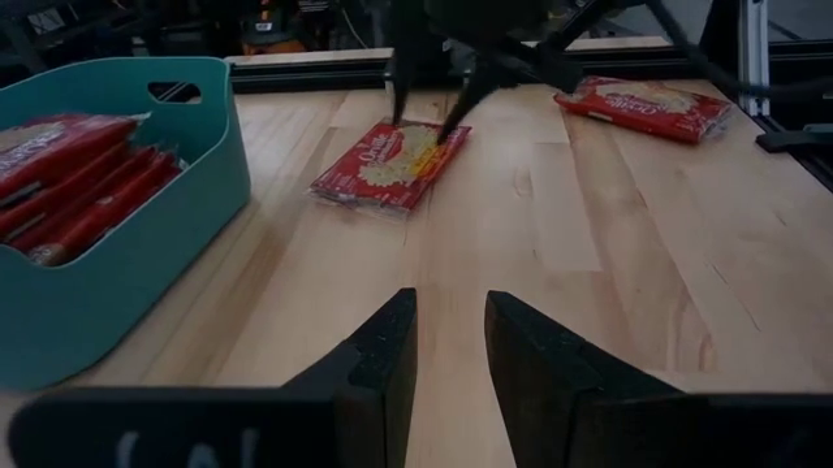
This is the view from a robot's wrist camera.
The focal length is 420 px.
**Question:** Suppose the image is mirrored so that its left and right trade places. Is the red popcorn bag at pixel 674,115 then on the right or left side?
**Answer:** Left.

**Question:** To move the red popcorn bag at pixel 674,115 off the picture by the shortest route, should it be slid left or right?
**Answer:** Right.

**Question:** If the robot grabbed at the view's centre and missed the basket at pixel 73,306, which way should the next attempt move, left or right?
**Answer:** Left.

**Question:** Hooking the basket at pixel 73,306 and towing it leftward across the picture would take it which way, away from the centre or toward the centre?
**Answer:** Away from the centre.

